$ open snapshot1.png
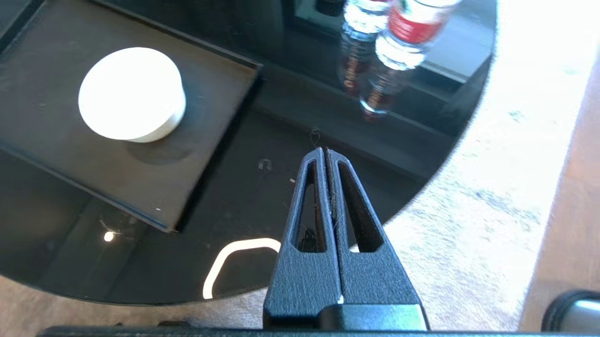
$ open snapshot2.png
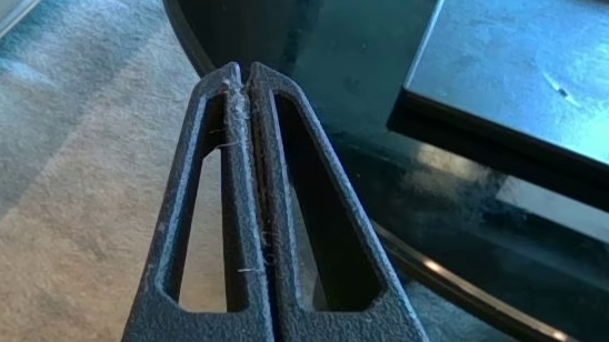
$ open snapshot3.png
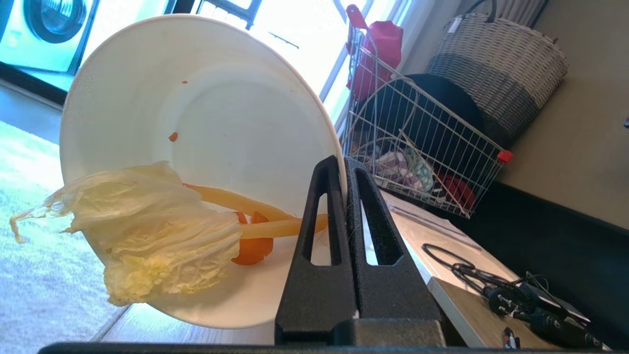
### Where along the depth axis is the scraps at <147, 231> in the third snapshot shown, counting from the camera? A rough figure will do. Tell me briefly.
Maybe 147 mm.

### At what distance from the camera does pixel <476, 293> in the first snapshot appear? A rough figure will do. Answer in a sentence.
Its depth is about 766 mm.

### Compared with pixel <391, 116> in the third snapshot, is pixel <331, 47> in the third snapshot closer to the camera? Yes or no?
no

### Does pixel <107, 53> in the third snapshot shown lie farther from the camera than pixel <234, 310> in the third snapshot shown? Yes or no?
no

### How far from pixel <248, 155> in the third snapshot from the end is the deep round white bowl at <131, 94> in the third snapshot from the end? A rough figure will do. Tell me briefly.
Close to 162 mm.

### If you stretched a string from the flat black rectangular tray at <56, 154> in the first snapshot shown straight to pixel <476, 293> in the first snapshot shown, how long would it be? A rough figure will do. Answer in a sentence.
I get 922 mm.

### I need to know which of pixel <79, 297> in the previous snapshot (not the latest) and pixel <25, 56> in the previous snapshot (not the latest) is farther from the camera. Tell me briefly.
Pixel <25, 56> in the previous snapshot (not the latest), by depth.

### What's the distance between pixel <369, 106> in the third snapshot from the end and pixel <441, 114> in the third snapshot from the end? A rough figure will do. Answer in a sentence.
It's about 98 mm.

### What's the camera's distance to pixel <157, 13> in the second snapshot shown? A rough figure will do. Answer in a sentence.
The camera is 1258 mm from pixel <157, 13> in the second snapshot shown.

